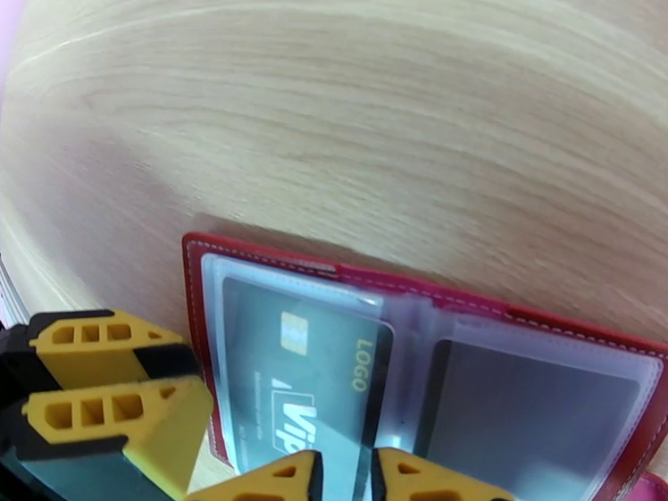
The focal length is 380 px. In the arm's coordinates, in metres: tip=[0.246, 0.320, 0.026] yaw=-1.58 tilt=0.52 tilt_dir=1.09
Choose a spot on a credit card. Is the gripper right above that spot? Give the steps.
Credit card: pixel (304, 379)
Spot straight below the gripper: (369, 441)
Offset right in the image: about -0.020 m
Offset up in the image: about 0.016 m
Image right, in the arm's axes = (cos(yaw), sin(yaw)) = (cos(-1.58), sin(-1.58)) = (-0.009, -1.000)
Image up, in the arm's axes = (-sin(yaw), cos(yaw)) = (1.000, -0.009)
Move = offset right * image right + offset up * image up = -0.020 * (-0.009, -1.000) + 0.016 * (1.000, -0.009) = (0.016, 0.020) m
Target = tip + move = (0.246, 0.320) + (0.016, 0.020) = (0.262, 0.340) m
Length of the move = sqrt(0.016^2 + 0.020^2) = 0.026 m
Lined up (within 0.02 m)? 0.026 >= 0.02, so no
